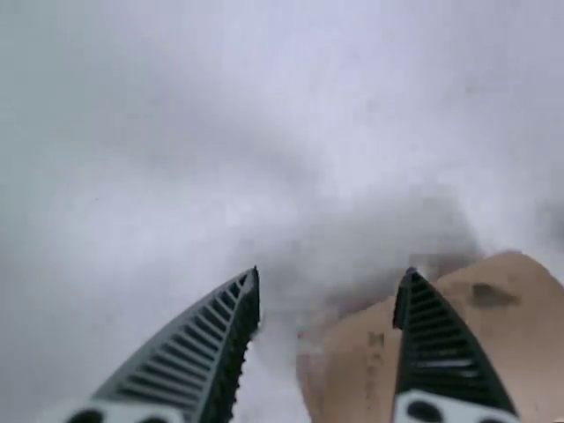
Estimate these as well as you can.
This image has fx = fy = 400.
Pixel (514, 92) is at a depth of 145 millimeters.
The distance between the lens and pixel (348, 256) is 166 millimeters.
The straight-line distance between pixel (179, 256) and pixel (514, 92) is 140 millimeters.
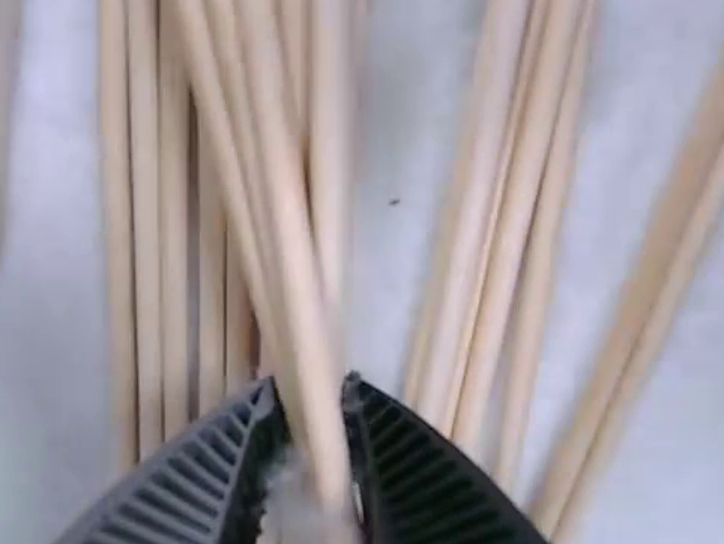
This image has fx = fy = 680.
Pixel (346, 389) is at a depth of 126 millimeters.
The distance between the lens and pixel (646, 145) is 133 millimeters.
The straight-line distance between pixel (646, 145) and pixel (120, 373) is 116 millimeters.
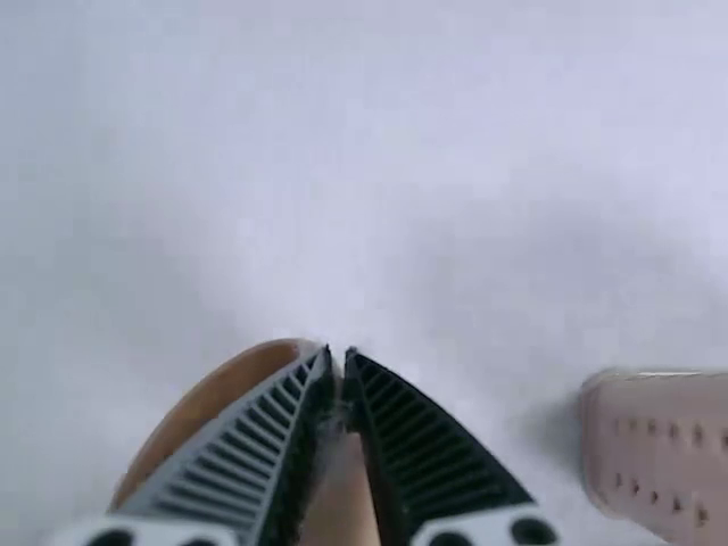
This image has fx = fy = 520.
Pixel (594, 302) is at a depth of 263 millimeters.
The distance between the lens and pixel (245, 455) is 94 millimeters.
The straight-line distance between pixel (245, 455) and pixel (402, 490) is 29 millimeters.
